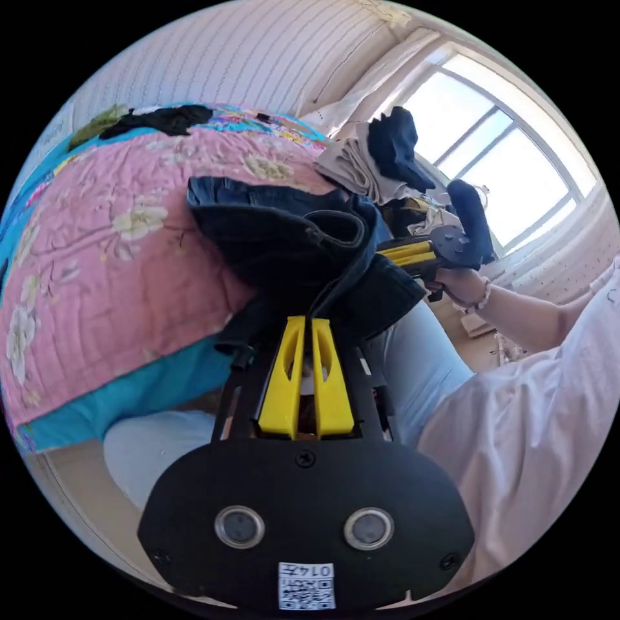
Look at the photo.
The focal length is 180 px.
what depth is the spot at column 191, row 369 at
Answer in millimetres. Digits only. 212
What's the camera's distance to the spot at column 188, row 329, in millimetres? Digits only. 212
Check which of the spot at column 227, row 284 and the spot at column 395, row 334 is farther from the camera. spot at column 395, row 334
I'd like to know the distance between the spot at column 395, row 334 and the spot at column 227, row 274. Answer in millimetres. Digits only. 417
